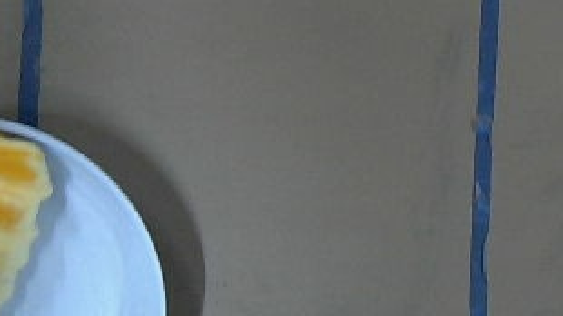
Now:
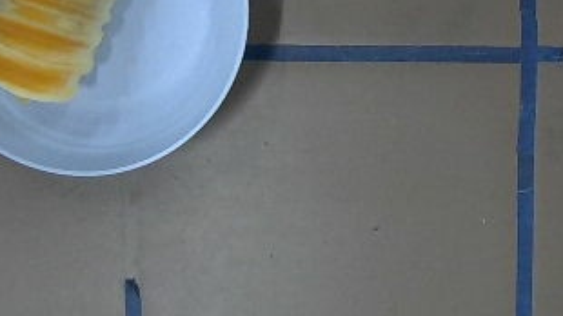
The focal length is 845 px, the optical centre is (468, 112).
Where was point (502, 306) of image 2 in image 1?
out of view
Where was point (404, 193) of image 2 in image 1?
out of view
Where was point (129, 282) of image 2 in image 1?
out of view
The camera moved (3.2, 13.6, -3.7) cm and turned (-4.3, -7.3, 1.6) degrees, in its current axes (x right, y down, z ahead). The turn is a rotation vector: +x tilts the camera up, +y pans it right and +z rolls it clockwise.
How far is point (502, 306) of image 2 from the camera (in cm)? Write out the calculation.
In image 1: out of view, so can't triangulate
Estimated depth ≈ 53.4 cm
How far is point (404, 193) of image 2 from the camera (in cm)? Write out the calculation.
In image 1: out of view, so can't triangulate
Estimated depth ≈ 52.8 cm
